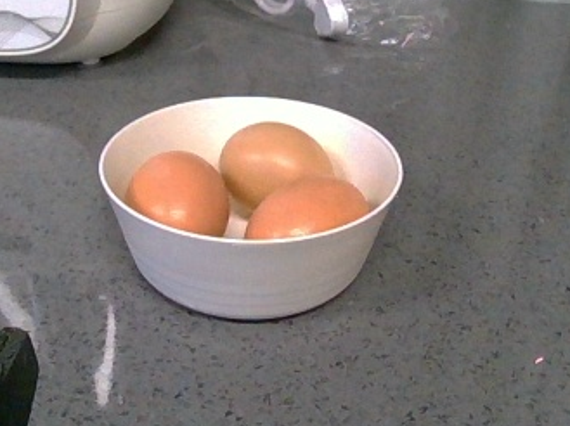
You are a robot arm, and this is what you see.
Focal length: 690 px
* **jaw tips to the white bowl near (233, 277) forward along the tool axis (cm):** 11.6
* **the egg near (179, 191) sideways correction (cm):** left: 3.5
* **the white bowl lateral offset from jaws (cm):** left: 1.3
